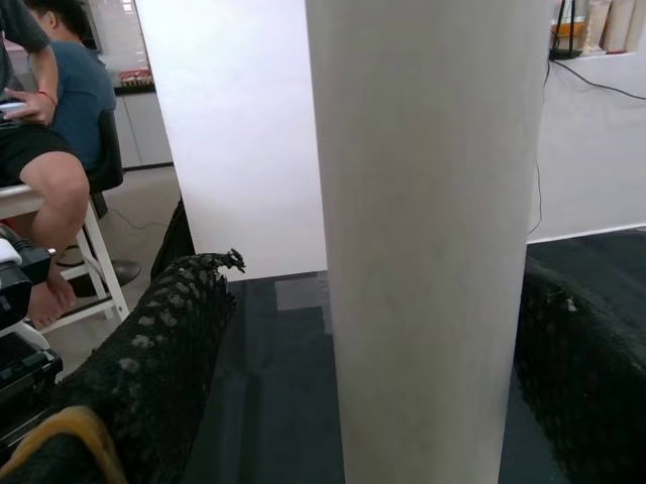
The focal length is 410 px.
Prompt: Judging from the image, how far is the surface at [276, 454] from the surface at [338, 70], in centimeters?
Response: 26.1 cm

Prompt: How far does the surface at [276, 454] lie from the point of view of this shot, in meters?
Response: 0.260 m

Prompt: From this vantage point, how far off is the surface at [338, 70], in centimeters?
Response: 6.1 cm

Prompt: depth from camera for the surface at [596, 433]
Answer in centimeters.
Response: 6.3 cm

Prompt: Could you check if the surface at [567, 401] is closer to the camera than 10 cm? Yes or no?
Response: Yes

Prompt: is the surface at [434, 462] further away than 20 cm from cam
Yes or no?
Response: No

